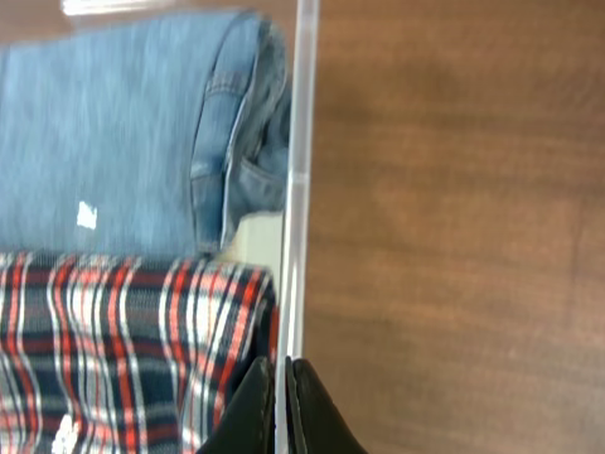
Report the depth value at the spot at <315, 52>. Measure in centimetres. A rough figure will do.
Relative to the camera, the spot at <315, 52> sits at a depth of 37 centimetres.

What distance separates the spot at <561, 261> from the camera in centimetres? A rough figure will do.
The distance between the camera and the spot at <561, 261> comes out to 30 centimetres.

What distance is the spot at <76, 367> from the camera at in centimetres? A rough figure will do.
The distance between the camera and the spot at <76, 367> comes out to 24 centimetres.

